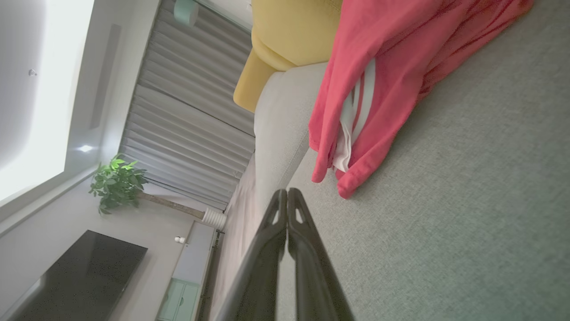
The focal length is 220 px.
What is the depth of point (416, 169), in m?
0.18
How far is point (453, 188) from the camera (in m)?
0.15
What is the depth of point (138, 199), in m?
3.46
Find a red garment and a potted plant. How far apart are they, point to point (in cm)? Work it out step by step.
Red garment: pixel (420, 36), depth ≈ 16.7 cm
Potted plant: pixel (119, 179), depth ≈ 312.9 cm
Offset across the image ≈ 251.2 cm
Depth offset = 312.9 − 16.7 = 296.2 cm
Total distance = √(offset across the image² + depth offset²) = √(251.2² + 296.2²) = 388.4 cm
